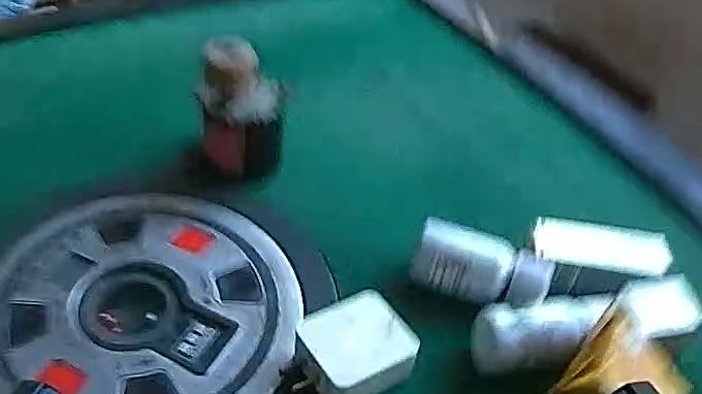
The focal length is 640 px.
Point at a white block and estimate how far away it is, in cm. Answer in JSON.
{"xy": [358, 347], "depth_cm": 30.1}
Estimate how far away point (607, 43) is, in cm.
126.7
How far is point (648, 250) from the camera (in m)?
0.36
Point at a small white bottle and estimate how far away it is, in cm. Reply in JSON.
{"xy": [547, 333], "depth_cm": 30.9}
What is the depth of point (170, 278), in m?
0.35
